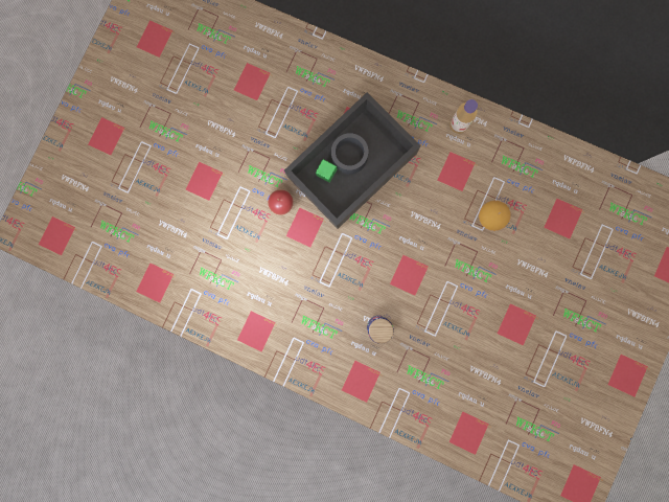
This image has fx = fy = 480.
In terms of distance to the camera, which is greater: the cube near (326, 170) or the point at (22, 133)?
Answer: The point at (22, 133).
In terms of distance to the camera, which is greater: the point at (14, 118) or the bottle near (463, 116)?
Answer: The point at (14, 118).
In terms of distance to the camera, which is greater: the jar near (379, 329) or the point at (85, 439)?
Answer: The point at (85, 439).
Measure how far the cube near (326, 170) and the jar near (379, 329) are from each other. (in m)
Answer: 0.44 meters.
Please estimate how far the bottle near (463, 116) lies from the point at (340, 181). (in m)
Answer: 0.36 meters.
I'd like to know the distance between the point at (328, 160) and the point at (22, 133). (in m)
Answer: 1.73 meters.
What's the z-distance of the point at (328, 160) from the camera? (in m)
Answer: 1.33 meters.
